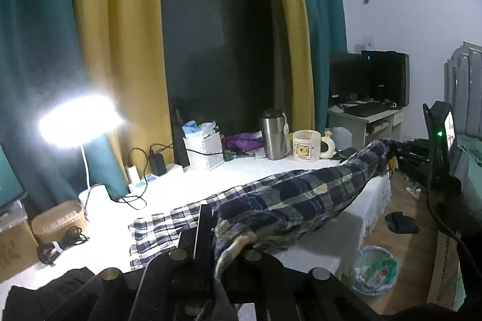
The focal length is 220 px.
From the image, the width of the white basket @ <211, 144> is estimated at 0.12 m.
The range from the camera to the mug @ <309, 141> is 0.63 m.
